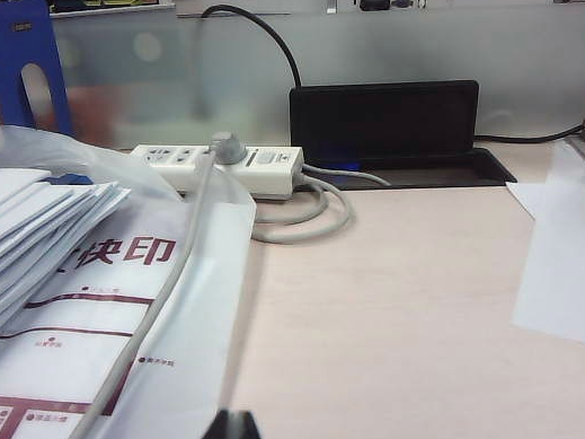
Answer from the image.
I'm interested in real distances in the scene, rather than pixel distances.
the spot at [454, 360] to the spot at [88, 70] straight line: 21.9 inches
proximity winner the spot at [508, 67] vs the spot at [344, 301]: the spot at [344, 301]
depth at the spot at [88, 70]: 25.5 inches
measured depth of the spot at [487, 332]: 13.9 inches
